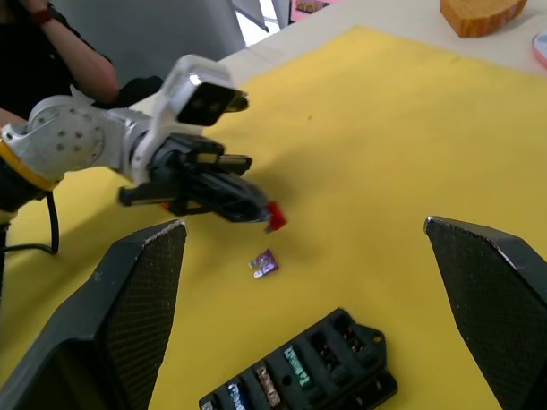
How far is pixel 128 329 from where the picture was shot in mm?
64

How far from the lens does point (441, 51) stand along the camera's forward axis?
394 millimetres

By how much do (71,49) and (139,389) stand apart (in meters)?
1.013

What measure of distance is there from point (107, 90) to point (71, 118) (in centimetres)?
69.7

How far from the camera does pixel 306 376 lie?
0.575 feet

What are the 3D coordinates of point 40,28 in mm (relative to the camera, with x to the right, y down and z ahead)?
(-563, -428, 834)

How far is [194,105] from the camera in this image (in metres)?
0.267

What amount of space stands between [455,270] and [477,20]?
45.1cm

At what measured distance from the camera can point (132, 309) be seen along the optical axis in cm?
6.6

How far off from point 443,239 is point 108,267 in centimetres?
8.1

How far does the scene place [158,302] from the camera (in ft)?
0.260

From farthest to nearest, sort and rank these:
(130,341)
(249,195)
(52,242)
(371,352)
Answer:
(52,242) > (249,195) > (371,352) > (130,341)

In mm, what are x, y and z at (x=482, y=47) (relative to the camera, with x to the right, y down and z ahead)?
(248, -186, 406)

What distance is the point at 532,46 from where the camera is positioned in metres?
0.378

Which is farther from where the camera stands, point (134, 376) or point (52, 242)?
point (52, 242)

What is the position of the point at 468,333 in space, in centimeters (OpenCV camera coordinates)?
(4.6, 3.0, 8.2)

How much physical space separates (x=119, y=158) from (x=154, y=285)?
26.4 centimetres

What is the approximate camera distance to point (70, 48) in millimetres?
856

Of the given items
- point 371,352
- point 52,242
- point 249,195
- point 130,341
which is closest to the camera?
point 130,341

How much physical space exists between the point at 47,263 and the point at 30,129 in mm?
132

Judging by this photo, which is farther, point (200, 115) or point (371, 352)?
point (200, 115)

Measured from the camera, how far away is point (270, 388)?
0.175 metres

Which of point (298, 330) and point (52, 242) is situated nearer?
point (298, 330)
